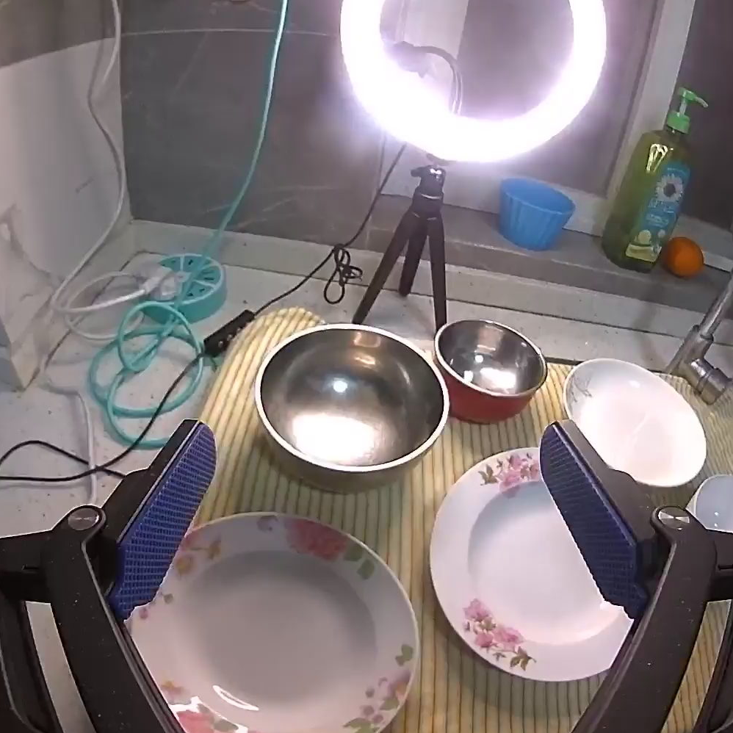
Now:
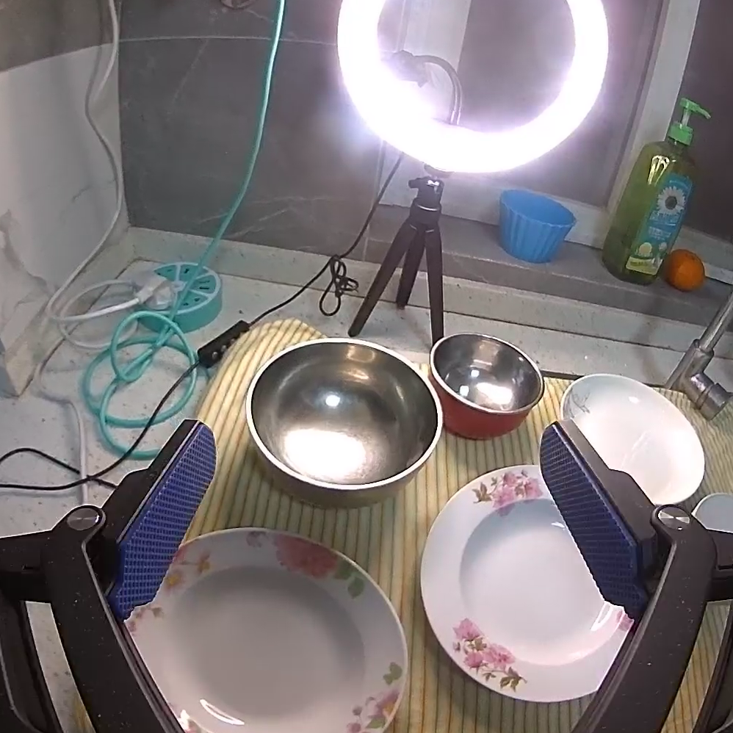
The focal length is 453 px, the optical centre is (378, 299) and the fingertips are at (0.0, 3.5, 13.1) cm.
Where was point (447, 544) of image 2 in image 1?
[455, 526]
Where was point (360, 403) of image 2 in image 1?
[367, 388]
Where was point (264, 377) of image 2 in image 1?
[272, 364]
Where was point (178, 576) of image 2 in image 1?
[189, 562]
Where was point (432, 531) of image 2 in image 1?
[440, 513]
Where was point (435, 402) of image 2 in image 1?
[440, 386]
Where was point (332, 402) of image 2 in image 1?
[339, 388]
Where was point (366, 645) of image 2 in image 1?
[378, 626]
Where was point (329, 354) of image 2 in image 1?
[335, 340]
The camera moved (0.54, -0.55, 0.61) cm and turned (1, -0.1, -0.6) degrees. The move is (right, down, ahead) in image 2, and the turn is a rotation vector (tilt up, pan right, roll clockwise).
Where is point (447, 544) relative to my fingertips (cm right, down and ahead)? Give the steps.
Same point in image 1: (455, 526)
Lens distortion: too large to triangulate
Estimated depth ≈ 29.0 cm
Right of the camera ≈ 5.0 cm
Down from the camera ≈ 17.7 cm
From the fingertips = (right, down, depth) − fingertips = (5.0, 17.7, 29.0) − (0.0, 3.5, 13.1) = (5.0, 14.2, 15.9) cm
If I closed now, would that point be between the fingertips? no
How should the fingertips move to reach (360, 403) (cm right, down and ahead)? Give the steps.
Same point in image 1: (367, 388)
Lens distortion: small
Corrected for the turn = (367, 388) rotated by (-1, 0.1, 0.6) degrees = (367, 396)
Shift in x = 367 − 360 = 7 px, too small to triangulate
Estimated depth ≈ 37.1 cm
Right of the camera ≈ -1.5 cm
Down from the camera ≈ 8.7 cm
From the fingertips = (right, down, depth) − fingertips = (-1.5, 8.7, 37.1) − (0.0, 3.5, 13.1) = (-1.5, 5.2, 24.0) cm
If I closed now, would that point be between the fingertips? no
